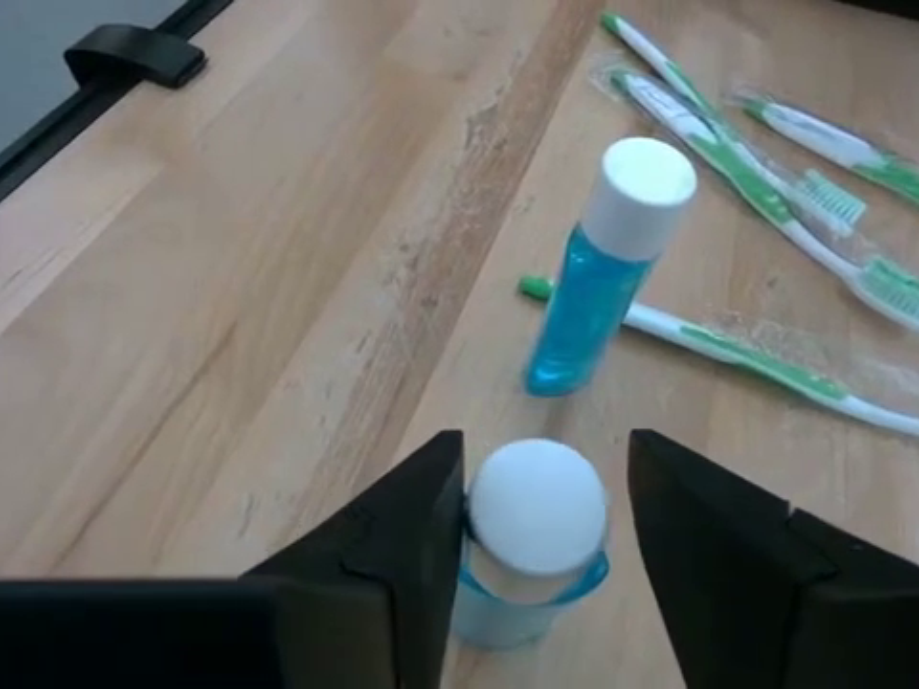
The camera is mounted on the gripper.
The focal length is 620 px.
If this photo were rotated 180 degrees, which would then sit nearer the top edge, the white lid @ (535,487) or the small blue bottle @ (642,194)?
the white lid
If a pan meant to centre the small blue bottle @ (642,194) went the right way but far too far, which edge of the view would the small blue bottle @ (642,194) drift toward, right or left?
left
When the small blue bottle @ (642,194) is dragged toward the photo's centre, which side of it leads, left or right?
left
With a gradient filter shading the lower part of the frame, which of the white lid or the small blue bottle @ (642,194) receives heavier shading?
the white lid
